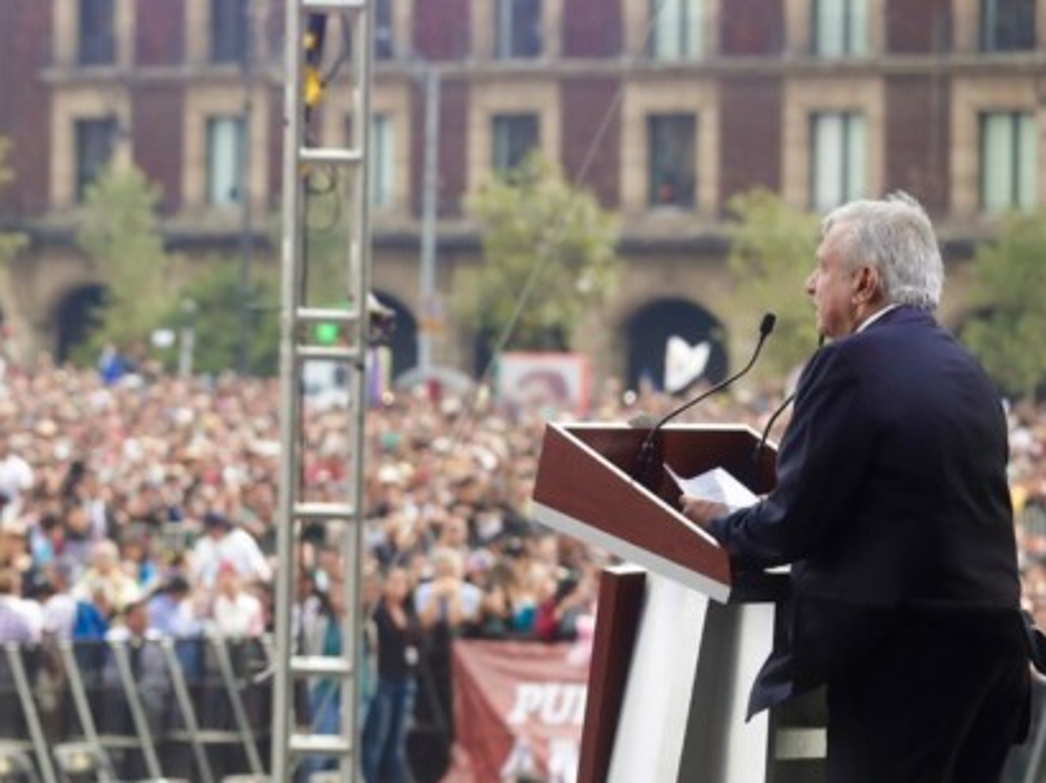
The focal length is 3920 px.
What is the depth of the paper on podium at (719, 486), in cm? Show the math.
Edge pixels: (668, 469), (759, 499)
Real size across the view ~ 16.3 cm
Apparent size = sqrt((759 - 668)**2 + (499 - 469)**2) = 96 px
Distance = focal length * real size / apparent size = 3920 * 16.3 / 96 = 665.6 cm
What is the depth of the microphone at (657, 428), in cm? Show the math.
Edge pixels: (776, 320), (638, 463)
Real size across the view ~ 34.5 cm
Apparent size = sqrt((776 - 638)**2 + (463 - 320)**2) = 199 px
Distance = focal length * real size / apparent size = 3920 * 34.5 / 199 = 679.6 cm
